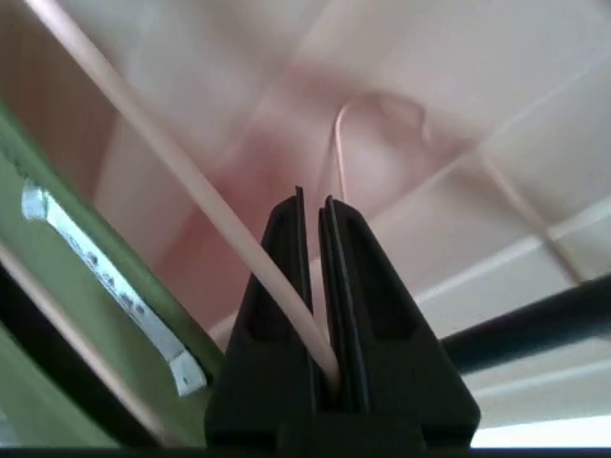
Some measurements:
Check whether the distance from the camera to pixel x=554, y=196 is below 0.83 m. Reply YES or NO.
YES.
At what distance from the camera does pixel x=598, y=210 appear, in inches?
17.0
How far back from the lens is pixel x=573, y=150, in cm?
36.4
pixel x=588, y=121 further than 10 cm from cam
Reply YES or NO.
YES.
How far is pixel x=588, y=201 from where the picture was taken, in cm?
41.9
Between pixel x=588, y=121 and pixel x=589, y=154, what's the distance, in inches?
1.8
